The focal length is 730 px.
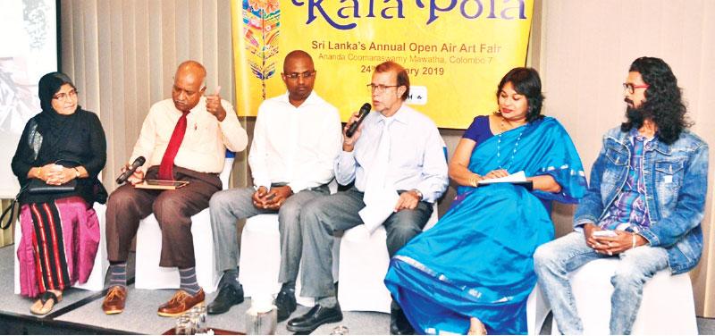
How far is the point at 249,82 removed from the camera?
4258 millimetres

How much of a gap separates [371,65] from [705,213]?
186 centimetres

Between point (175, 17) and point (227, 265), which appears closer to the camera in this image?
point (227, 265)

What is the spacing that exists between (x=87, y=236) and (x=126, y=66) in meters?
1.35

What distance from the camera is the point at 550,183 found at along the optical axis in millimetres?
3229

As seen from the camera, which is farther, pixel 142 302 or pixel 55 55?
pixel 55 55

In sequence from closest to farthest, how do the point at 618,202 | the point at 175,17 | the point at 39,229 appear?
1. the point at 618,202
2. the point at 39,229
3. the point at 175,17

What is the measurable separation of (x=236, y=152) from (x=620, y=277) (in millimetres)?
2303

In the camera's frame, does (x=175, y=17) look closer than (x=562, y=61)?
No

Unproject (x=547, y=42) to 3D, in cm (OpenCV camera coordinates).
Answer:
(97, -64, 371)

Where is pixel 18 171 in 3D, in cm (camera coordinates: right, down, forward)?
(-174, 2, 373)

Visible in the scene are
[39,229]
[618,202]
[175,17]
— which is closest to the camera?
[618,202]

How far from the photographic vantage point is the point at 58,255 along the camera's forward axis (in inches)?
142

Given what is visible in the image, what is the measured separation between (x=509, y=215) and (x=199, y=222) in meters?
1.57

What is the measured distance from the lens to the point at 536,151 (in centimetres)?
329

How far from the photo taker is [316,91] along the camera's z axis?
4109mm

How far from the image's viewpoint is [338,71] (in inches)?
160

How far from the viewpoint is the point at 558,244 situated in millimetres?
2971

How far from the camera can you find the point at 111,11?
15.1ft

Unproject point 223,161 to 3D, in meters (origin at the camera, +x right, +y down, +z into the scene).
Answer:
(-0.74, -0.04, 4.00)

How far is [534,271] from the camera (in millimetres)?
3010

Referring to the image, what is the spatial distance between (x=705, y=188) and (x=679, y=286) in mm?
404

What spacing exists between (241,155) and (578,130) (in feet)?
6.52
